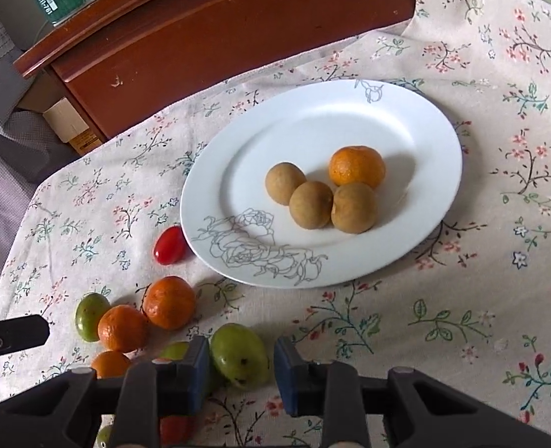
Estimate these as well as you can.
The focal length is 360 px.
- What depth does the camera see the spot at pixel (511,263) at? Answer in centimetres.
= 17.0
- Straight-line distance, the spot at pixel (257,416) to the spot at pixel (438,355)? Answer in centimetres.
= 9.5
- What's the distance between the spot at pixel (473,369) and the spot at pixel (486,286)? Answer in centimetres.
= 4.6
